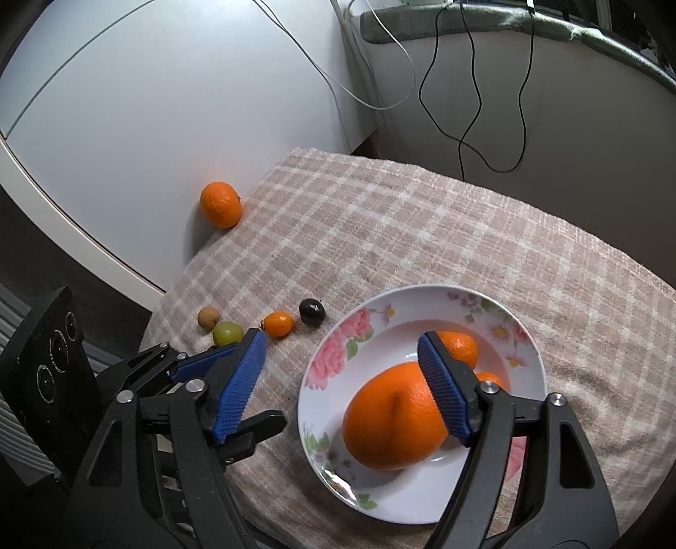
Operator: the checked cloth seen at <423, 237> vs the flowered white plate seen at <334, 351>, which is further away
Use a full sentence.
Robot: In this photo, of the checked cloth seen at <423, 237> and the flowered white plate seen at <334, 351>, the more distant one is the checked cloth.
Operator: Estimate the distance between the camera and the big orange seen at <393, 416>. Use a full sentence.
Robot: The distance from the camera to the big orange seen at <393, 416> is 11.9 cm.
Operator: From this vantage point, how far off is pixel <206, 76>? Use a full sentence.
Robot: The z-distance from the camera to pixel <206, 76> is 27.7 cm.
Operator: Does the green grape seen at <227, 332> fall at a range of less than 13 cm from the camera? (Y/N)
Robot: N
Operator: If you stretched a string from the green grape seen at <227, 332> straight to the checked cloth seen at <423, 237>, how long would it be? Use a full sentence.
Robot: The green grape seen at <227, 332> and the checked cloth seen at <423, 237> are 22.1 cm apart.
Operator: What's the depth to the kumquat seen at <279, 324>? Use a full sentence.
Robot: Relative to the camera, the kumquat seen at <279, 324> sits at a depth of 23.7 cm.
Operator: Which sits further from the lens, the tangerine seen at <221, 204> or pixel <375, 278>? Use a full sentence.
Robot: As for pixel <375, 278> and the tangerine seen at <221, 204>, the farther away is the tangerine seen at <221, 204>.
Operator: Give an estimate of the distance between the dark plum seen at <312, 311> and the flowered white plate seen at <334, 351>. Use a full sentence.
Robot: The distance from the dark plum seen at <312, 311> to the flowered white plate seen at <334, 351> is 5.1 cm.
